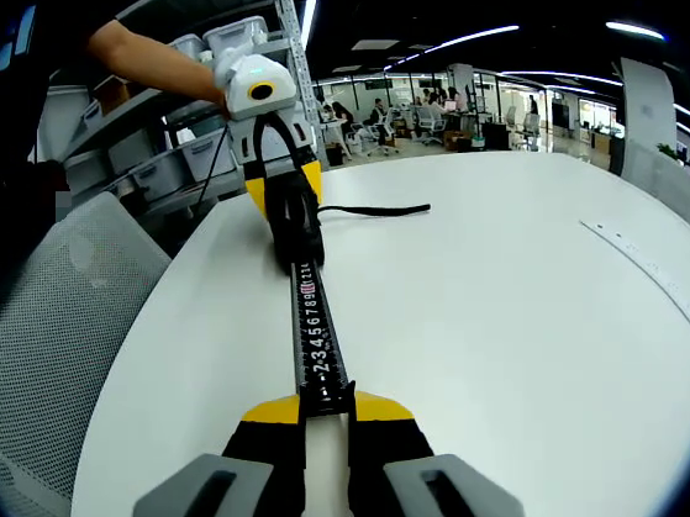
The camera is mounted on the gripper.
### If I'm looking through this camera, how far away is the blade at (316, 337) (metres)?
The blade at (316, 337) sits about 0.150 metres away.

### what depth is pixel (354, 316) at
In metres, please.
0.185 metres or so.

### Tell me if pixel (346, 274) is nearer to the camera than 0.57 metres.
Yes

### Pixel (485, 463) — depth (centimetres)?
8.1 centimetres.

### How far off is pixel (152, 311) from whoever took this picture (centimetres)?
22.8 centimetres or so.

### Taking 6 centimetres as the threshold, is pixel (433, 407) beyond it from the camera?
Yes

